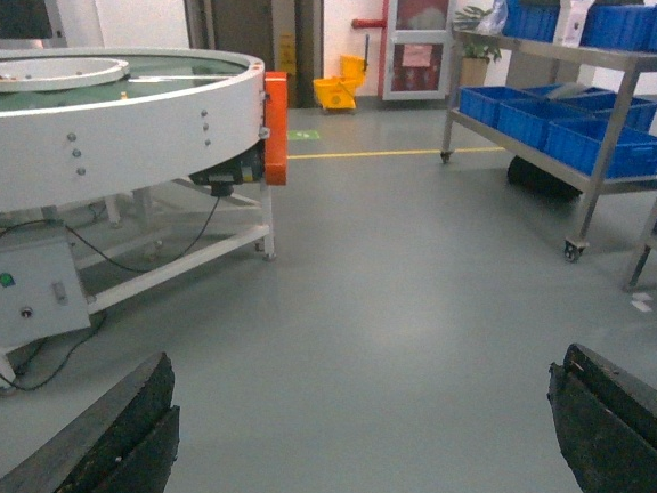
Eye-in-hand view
**What's the range from the camera to the spot at (x=31, y=225)? Report lengths in cm. No need to be exact. Use a full sentence.**
Relative to the camera, the spot at (x=31, y=225) sits at a depth of 137 cm.

**If I'm looking through this camera, how far away is the spot at (x=502, y=24)? Report lengths in cm. No need to be exact. Use a full sentence.**
Along the camera's viewing axis, the spot at (x=502, y=24) is 276 cm out.

**Can you tell me which is farther away, the spot at (x=78, y=340) or the spot at (x=649, y=468)? Use a full sentence.**
Measured from the camera, the farther of the spot at (x=78, y=340) and the spot at (x=649, y=468) is the spot at (x=78, y=340).

**Depth reading at the spot at (x=585, y=433)? Report lengths in cm. No need to be exact. Use a full sentence.**
The camera is separated from the spot at (x=585, y=433) by 9 cm.

**The spot at (x=542, y=156) — depth? Report lengths in cm. No need to be exact. Use a full sentence.**
From the lens, the spot at (x=542, y=156) is about 236 cm away.

**Give the depth of the spot at (x=633, y=167) relative to the camera. Report lengths in cm. No need to be exact. Use a full sentence.**
In this image, the depth of the spot at (x=633, y=167) is roughly 205 cm.

